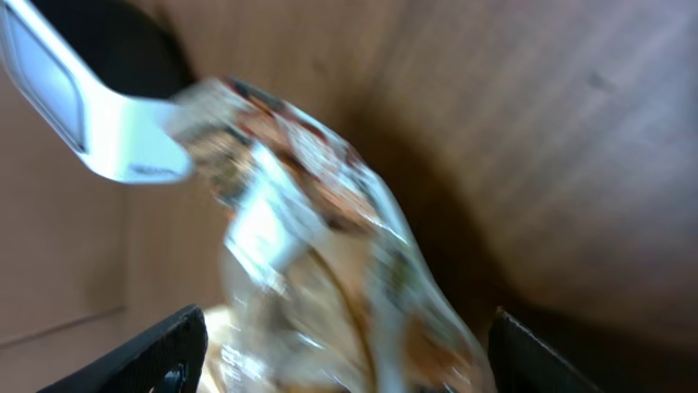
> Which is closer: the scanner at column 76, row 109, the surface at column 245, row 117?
Of the scanner at column 76, row 109 and the surface at column 245, row 117, the lower depth value goes to the surface at column 245, row 117.
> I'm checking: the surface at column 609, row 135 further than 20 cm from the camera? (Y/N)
N
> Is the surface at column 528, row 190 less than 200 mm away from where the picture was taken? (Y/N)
Y
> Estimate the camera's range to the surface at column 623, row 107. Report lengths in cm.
The surface at column 623, row 107 sits 7.3 cm from the camera.
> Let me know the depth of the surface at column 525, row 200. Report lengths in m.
The surface at column 525, row 200 sits 0.091 m from the camera.
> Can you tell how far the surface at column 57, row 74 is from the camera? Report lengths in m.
Looking through the camera, the surface at column 57, row 74 is about 0.207 m away.
